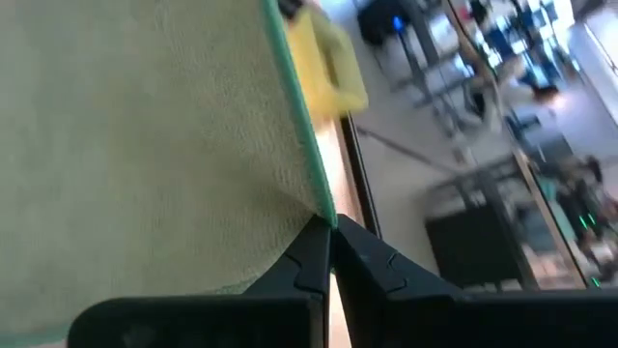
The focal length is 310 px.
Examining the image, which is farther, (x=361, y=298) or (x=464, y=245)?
(x=464, y=245)

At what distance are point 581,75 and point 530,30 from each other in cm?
71.7

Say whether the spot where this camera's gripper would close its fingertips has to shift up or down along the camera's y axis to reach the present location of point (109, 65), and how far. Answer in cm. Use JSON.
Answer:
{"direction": "up", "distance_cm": 6.4}

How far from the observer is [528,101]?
3.566 m

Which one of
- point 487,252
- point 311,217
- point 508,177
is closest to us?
point 311,217

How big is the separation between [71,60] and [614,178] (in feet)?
13.758

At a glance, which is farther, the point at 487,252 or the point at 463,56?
the point at 463,56

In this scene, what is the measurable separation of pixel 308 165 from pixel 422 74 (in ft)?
11.830

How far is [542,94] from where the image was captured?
11.545ft

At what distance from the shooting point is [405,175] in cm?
288.6

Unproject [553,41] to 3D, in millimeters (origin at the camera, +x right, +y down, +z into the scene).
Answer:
(2736, -1463, 3448)

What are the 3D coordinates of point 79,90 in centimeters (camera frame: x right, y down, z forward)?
(-9.7, -3.5, 13.2)

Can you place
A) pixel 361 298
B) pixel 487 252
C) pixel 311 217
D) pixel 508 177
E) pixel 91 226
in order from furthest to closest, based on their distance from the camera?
1. pixel 508 177
2. pixel 487 252
3. pixel 91 226
4. pixel 311 217
5. pixel 361 298

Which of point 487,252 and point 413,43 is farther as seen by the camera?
point 413,43

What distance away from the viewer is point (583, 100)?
3.321 m

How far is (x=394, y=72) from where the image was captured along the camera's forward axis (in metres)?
3.696

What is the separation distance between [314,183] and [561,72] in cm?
446.5

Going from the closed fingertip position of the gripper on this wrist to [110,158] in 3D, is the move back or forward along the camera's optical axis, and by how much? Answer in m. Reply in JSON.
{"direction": "forward", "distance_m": 0.022}

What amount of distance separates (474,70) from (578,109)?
3.765 feet

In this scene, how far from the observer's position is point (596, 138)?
324.0cm

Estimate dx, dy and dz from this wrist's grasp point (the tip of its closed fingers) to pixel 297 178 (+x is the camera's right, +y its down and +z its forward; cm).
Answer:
(-1.4, -1.7, 0.2)

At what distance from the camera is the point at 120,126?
5.20 inches

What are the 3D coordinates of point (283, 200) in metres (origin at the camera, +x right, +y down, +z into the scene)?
(-0.008, 0.010, 0.113)

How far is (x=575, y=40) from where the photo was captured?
3431 mm

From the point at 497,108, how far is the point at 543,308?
4224mm

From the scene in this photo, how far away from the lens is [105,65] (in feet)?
0.434

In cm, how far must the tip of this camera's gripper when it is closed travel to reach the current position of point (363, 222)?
44.8
